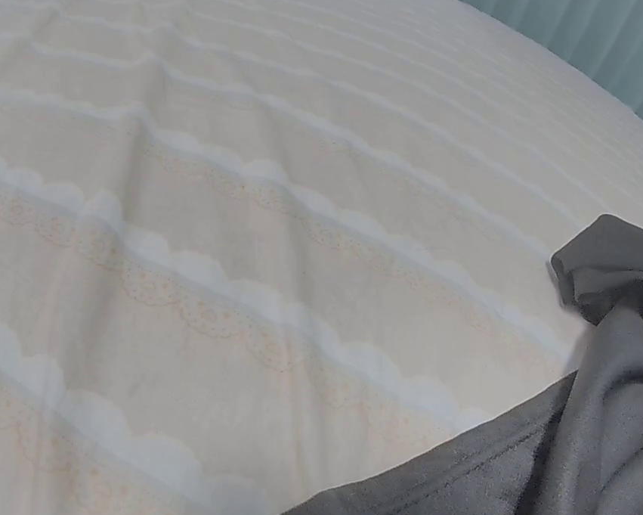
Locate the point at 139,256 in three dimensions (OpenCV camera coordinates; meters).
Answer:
(-0.075, -0.003, 0.156)

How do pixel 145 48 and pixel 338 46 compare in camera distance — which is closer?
pixel 145 48

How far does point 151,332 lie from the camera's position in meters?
0.135

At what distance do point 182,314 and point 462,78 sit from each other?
444 millimetres

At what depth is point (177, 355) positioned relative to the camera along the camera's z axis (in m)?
0.133

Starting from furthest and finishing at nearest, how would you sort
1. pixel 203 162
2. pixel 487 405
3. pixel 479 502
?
pixel 203 162 → pixel 487 405 → pixel 479 502

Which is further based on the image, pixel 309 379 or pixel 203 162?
pixel 203 162

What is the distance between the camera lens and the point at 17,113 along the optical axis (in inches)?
7.92

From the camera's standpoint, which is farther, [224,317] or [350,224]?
[350,224]

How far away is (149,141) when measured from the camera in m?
0.210

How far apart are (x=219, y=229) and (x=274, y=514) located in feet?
0.408

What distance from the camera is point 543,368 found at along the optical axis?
192 mm

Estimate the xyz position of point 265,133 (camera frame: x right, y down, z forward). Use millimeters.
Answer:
(-31, -76, 244)

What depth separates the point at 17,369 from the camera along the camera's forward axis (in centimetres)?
10.6

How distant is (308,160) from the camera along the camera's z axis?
0.781 feet

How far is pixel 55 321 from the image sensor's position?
12.3 cm

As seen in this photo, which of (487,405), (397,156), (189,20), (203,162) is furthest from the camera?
(189,20)

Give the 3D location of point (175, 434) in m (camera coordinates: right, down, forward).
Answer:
(-0.047, 0.057, 0.113)

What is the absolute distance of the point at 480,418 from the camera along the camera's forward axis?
0.517 ft

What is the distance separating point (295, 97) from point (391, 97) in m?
0.094

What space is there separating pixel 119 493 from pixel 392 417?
10.3 cm

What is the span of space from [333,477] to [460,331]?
0.098 meters

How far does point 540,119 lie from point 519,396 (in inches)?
16.12
